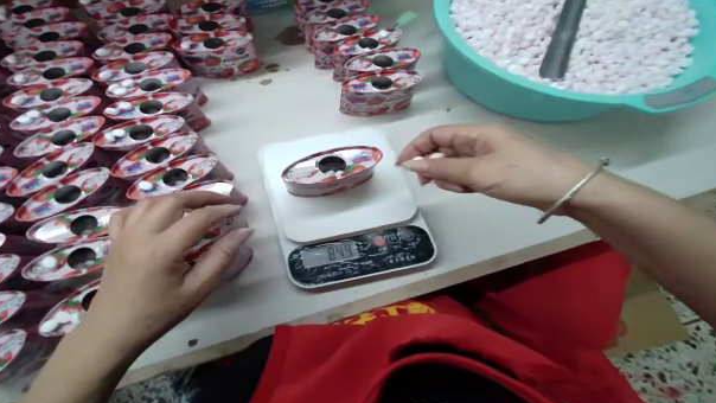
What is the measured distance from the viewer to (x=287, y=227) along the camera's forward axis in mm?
364

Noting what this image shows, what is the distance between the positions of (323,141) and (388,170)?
8.0 cm

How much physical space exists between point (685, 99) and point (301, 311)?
444 millimetres

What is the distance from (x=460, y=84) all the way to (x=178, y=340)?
1.557 ft

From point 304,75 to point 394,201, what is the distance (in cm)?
24.7

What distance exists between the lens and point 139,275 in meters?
0.226

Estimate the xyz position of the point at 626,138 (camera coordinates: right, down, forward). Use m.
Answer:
(0.312, -0.100, 0.450)

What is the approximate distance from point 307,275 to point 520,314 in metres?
0.250

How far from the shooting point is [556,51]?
372 millimetres

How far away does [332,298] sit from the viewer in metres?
0.377

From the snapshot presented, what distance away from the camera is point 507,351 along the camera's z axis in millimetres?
184

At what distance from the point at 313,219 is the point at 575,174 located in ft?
0.741

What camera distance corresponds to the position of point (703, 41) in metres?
0.396

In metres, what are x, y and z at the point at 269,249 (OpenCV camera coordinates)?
(-0.093, 0.063, 0.389)

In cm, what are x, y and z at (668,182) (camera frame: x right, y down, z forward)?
(34.3, -3.2, 44.1)

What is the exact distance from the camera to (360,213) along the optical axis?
0.372 metres

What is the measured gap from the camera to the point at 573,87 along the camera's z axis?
1.227 feet

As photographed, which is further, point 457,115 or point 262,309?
point 457,115

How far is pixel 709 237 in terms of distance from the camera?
208 mm
